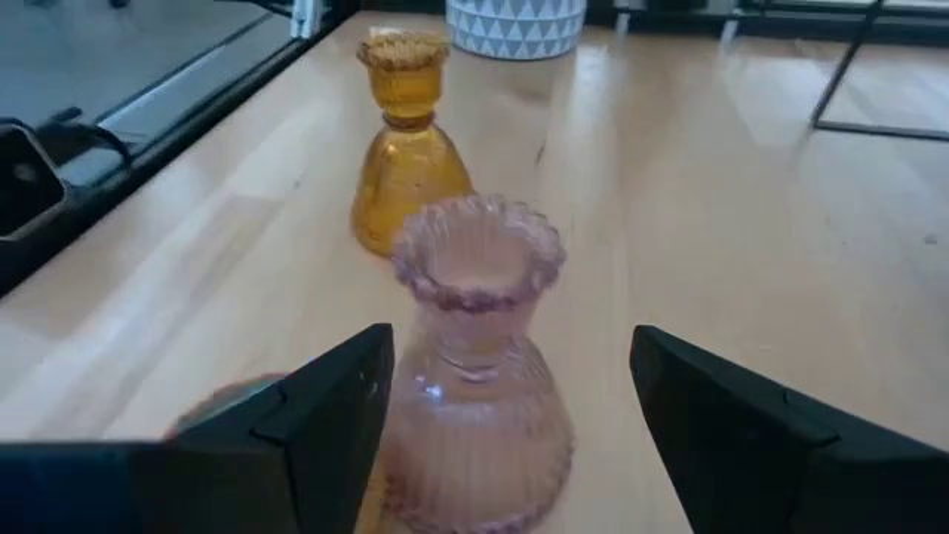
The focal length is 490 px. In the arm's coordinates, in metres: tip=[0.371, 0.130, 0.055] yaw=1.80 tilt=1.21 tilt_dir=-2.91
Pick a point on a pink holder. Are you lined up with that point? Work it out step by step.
Pink holder: at (475, 370)
Where the gripper would land if it went straight down: (520, 348)
Offset right in the picture ≈ -0.010 m
Offset up in the picture ≈ 0.003 m
Picture right, in the arm's axes = (cos(yaw), sin(yaw)) = (cos(1.80), sin(1.80)) = (-0.227, 0.974)
Picture up, in the arm's axes = (-sin(yaw), cos(yaw)) = (-0.974, -0.227)
Move = offset right * picture right + offset up * picture up = -0.010 * (-0.227, 0.974) + 0.003 * (-0.974, -0.227) = (-0.001, -0.010) m
Goal = tip + move = (0.371, 0.130) + (-0.001, -0.010) = (0.370, 0.120) m
Length of the move = sqrt((-0.001)^2 + (-0.010)^2) = 0.010 m
Lined up (within 0.02 m)? 0.010 < 0.02, so yes
